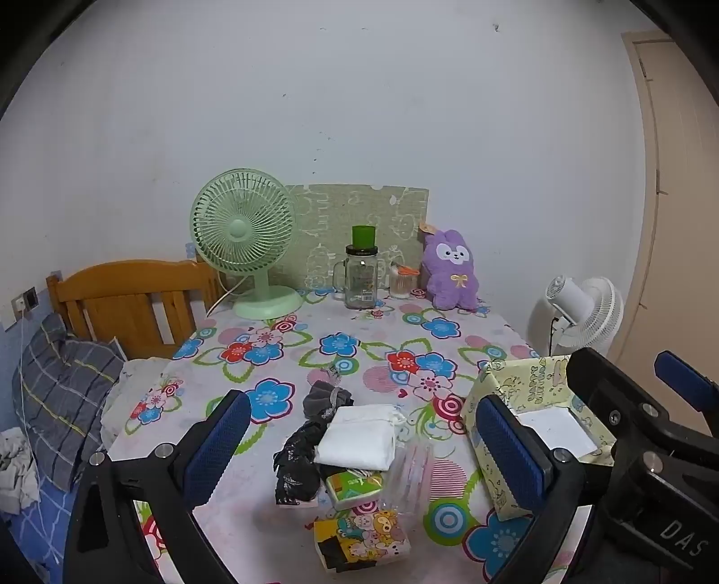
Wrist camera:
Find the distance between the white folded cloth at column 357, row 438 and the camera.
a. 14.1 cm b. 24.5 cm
b
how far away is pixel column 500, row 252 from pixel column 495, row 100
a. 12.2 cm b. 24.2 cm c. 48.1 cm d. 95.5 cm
c
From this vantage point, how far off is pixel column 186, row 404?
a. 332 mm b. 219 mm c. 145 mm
a
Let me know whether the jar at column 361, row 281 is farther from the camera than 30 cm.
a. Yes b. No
a
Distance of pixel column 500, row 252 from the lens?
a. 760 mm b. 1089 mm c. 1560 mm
a
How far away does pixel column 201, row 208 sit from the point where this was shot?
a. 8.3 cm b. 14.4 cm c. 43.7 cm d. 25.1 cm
c
